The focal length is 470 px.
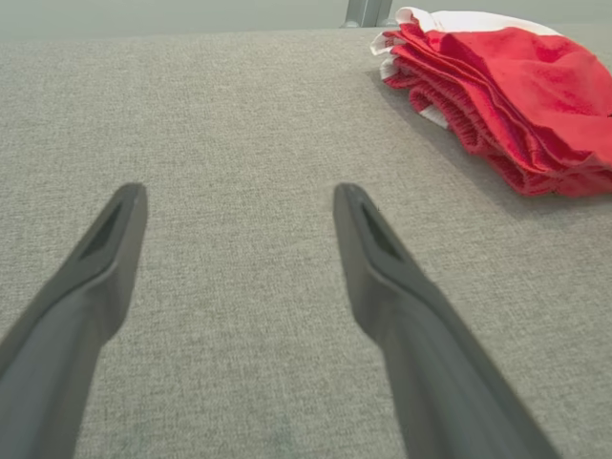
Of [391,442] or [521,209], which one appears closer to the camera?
[391,442]

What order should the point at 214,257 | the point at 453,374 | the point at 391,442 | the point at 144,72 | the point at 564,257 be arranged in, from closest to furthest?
1. the point at 453,374
2. the point at 391,442
3. the point at 214,257
4. the point at 564,257
5. the point at 144,72

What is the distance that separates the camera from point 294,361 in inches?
7.21

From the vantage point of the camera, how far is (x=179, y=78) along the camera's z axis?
30.8 centimetres

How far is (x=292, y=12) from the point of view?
701mm

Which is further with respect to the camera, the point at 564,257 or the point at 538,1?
the point at 538,1

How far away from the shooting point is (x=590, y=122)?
0.819 ft

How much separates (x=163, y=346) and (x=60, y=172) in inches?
4.63

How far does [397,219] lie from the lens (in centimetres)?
23.7

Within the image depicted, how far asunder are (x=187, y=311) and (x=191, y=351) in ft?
0.056

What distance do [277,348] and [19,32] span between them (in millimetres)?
661

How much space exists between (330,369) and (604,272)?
0.455 feet

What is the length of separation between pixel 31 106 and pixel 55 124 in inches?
1.19

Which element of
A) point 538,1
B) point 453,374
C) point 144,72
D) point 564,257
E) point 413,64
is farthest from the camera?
point 538,1

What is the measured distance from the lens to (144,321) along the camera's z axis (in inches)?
7.15

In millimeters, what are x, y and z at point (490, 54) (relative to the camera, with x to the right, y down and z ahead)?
(105, -101, 275)

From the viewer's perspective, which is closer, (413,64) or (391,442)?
(391,442)

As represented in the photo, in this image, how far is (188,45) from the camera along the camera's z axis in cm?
36.0

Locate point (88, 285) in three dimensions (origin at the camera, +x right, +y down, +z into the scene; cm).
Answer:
(-3.6, 1.0, 7.4)

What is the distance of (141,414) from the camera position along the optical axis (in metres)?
0.161

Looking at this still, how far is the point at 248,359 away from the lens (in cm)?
18.0

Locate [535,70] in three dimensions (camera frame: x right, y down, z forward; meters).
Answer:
(0.127, -0.090, 0.272)

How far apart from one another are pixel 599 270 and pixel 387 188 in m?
0.099
